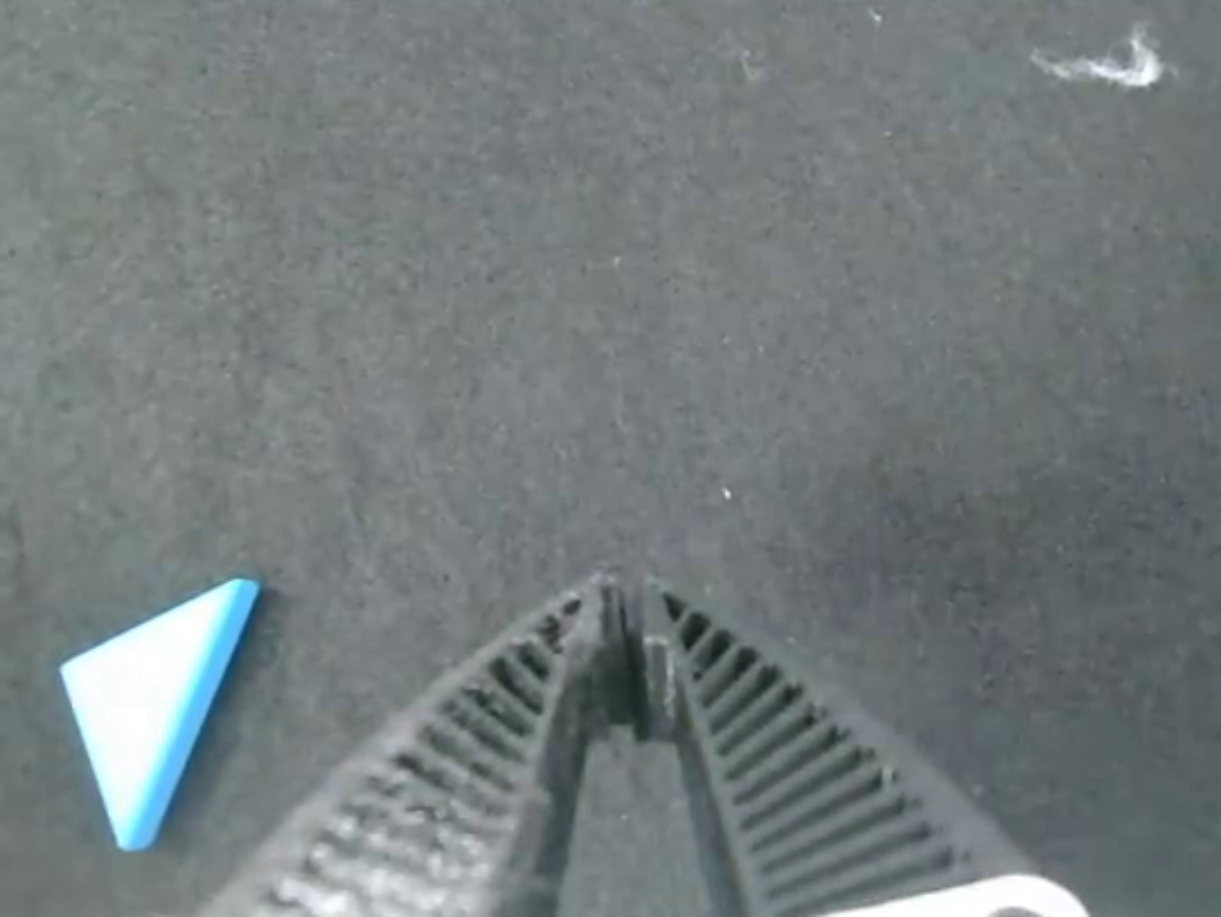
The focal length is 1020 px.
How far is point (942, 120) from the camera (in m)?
0.193
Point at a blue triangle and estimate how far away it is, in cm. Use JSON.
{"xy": [156, 704], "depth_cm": 17.3}
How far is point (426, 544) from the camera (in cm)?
18.4
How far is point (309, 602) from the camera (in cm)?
18.4
